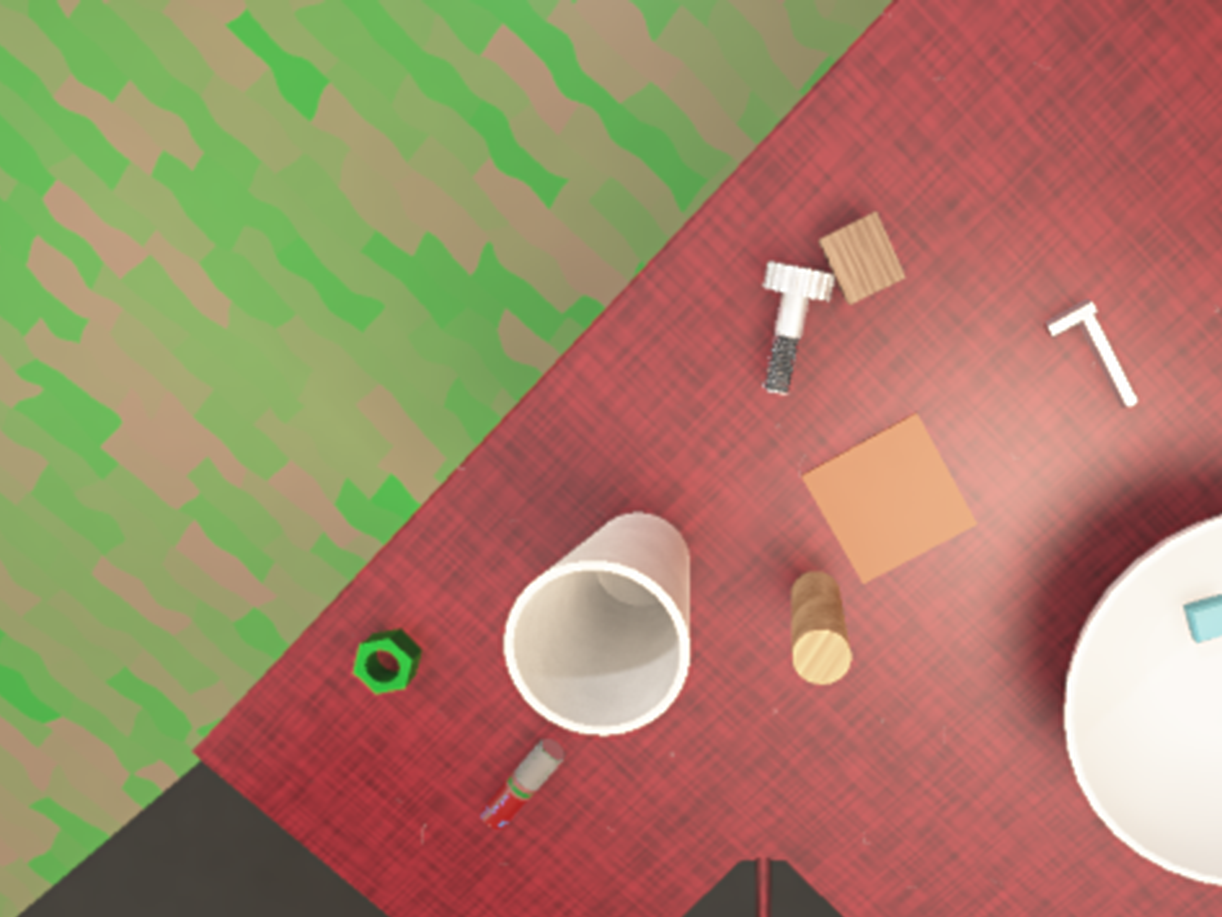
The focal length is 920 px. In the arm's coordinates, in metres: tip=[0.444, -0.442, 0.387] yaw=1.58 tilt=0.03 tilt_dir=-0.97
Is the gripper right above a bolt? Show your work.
Bolt: at (791, 316)
Going straight down, the gripper lands at: (777, 464)
Error right in the picture: about 0.006 m
Error up in the picture: about 0.069 m
Picture right, in the arm's axes = (cos(yaw), sin(yaw)) = (cos(1.58), sin(1.58)) = (-0.009, 1.000)
Picture up, in the arm's axes = (-sin(yaw), cos(yaw)) = (-1.000, -0.009)
Move = error right * picture right + error up * picture up = 0.006 * (-0.009, 1.000) + 0.069 * (-1.000, -0.009) = (-0.069, 0.005) m
Target = tip + move = (0.444, -0.442) + (-0.069, 0.005) = (0.375, -0.437) m
Distance to move = sqrt((-0.069)^2 + 0.005^2) = 0.069 m
Lined up (within 0.02 m)? 0.069 >= 0.02, so no
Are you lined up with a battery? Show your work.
Battery: at (523, 783)
Going straight down, the gripper lands at: (777, 464)
Error right in the picture: about -0.123 m
Error up in the picture: about -0.155 m
Picture right, in the arm's axes = (cos(yaw), sin(yaw)) = (cos(1.58), sin(1.58)) = (-0.009, 1.000)
Picture up, in the arm's axes = (-sin(yaw), cos(yaw)) = (-1.000, -0.009)
Move = error right * picture right + error up * picture up = -0.123 * (-0.009, 1.000) + (-0.155) * (-1.000, -0.009) = (0.156, -0.122) m
Target = tip + move = (0.444, -0.442) + (0.156, -0.122) = (0.600, -0.564) m
Distance to move = sqrt(0.156^2 + (-0.122)^2) = 0.198 m
Lined up (within 0.02 m)? 0.198 >= 0.02, so no
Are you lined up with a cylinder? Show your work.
Cylinder: at (820, 628)
Going straight down, the gripper lands at: (777, 464)
Error right in the picture: about 0.018 m
Error up in the picture: about -0.051 m
Picture right, in the arm's axes = (cos(yaw), sin(yaw)) = (cos(1.58), sin(1.58)) = (-0.009, 1.000)
Picture up, in the arm's axes = (-sin(yaw), cos(yaw)) = (-1.000, -0.009)
Move = error right * picture right + error up * picture up = 0.018 * (-0.009, 1.000) + (-0.051) * (-1.000, -0.009) = (0.051, 0.018) m
Target = tip + move = (0.444, -0.442) + (0.051, 0.018) = (0.495, -0.424) m
Distance to move = sqrt(0.051^2 + 0.018^2) = 0.054 m
Lined up (within 0.02 m)? 0.054 >= 0.02, so no
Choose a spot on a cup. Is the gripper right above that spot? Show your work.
Cup: at (605, 628)
Going straight down, the gripper lands at: (777, 464)
Error right in the picture: about -0.076 m
Error up in the picture: about -0.067 m
Picture right, in the arm's axes = (cos(yaw), sin(yaw)) = (cos(1.58), sin(1.58)) = (-0.009, 1.000)
Picture up, in the arm's axes = (-sin(yaw), cos(yaw)) = (-1.000, -0.009)
Move = error right * picture right + error up * picture up = -0.076 * (-0.009, 1.000) + (-0.067) * (-1.000, -0.009) = (0.068, -0.075) m
Target = tip + move = (0.444, -0.442) + (0.068, -0.075) = (0.512, -0.517) m
Distance to move = sqrt(0.068^2 + (-0.075)^2) = 0.101 m
Lined up (within 0.02 m)? 0.101 >= 0.02, so no
